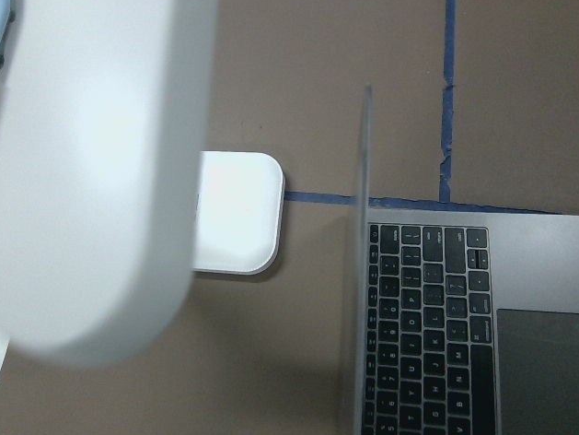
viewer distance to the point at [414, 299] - 37.3 cm
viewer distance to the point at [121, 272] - 6.6 cm
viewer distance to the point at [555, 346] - 34.8 cm
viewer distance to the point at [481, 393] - 34.4 cm
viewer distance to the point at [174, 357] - 39.2 cm
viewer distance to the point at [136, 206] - 6.8 cm
